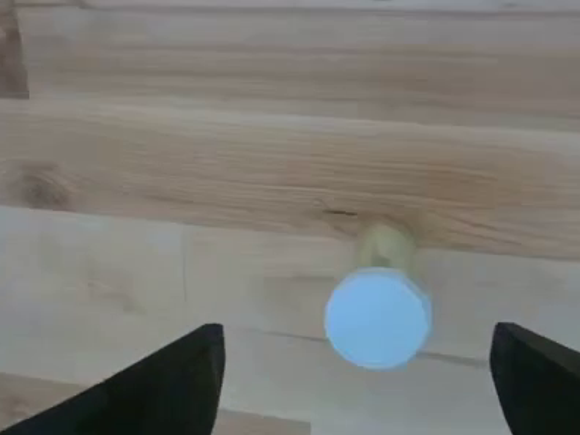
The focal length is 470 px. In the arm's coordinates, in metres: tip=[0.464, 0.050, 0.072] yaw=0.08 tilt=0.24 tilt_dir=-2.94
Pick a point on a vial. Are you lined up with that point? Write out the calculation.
Vial: pixel (380, 311)
Going straight down, the gripper lands at: (363, 328)
Error right in the image ≈ 0.003 m
Error up in the image ≈ 0.006 m
Image right, in the arm's axes = (cos(yaw), sin(yaw)) = (cos(0.08), sin(0.08)) = (0.997, 0.080)
Image up, in the arm's axes = (-sin(yaw), cos(yaw)) = (-0.080, 0.997)
Move = error right · image right + error up · image up = 0.003 · (0.997, 0.080) + 0.006 · (-0.080, 0.997) = (0.003, 0.006) m
Target = tip + move = (0.464, 0.050) + (0.003, 0.006) = (0.467, 0.056) m
Length of the move = √(0.003² + 0.006²) = 0.007 m
Lined up (within 0.02 m)? 0.007 < 0.02, so yes
